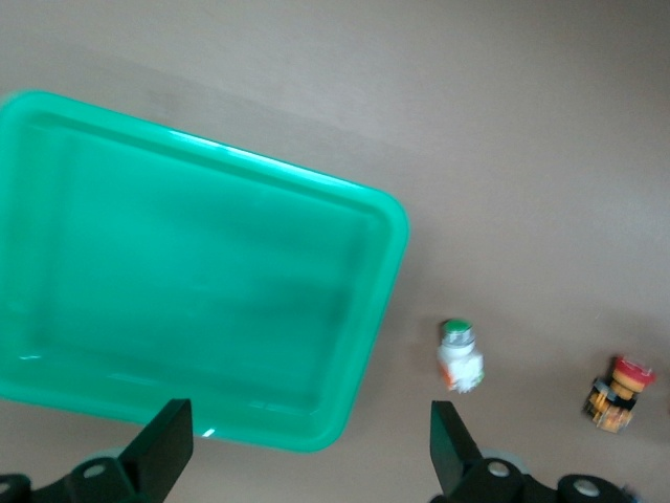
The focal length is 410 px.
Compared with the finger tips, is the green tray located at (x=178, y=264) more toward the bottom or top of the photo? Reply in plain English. The green tray located at (x=178, y=264) is closer to the top edge than the finger tips.
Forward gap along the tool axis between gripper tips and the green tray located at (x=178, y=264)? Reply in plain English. The approach depth from the fingertips to the green tray located at (x=178, y=264) is about 209 millimeters.
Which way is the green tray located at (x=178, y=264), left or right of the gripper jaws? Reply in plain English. To grasp the green tray located at (x=178, y=264), the jaws have to slide left.
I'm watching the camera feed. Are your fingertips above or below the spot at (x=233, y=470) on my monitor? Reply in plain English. In the photo, the fingertips are above the spot at (x=233, y=470).
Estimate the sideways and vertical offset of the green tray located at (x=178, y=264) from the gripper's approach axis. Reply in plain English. The in-plane displacement from the gripper axis to the green tray located at (x=178, y=264) amounts to 136 millimeters left and 36 millimeters up.
